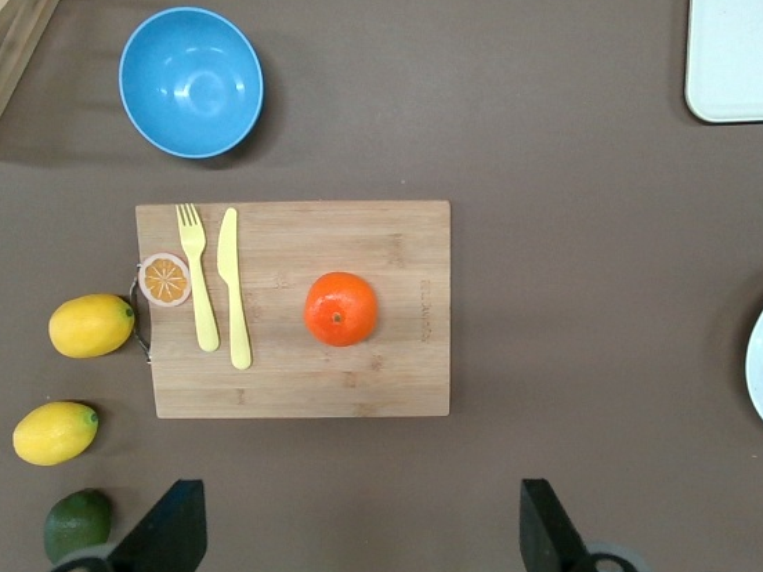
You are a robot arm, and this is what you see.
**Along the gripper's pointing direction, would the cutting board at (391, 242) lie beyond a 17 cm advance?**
Yes

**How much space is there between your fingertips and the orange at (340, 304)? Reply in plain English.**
Roughly 36.2 cm.

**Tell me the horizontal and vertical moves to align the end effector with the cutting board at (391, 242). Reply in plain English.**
0.3 cm to the right and 7.6 cm up should do it.

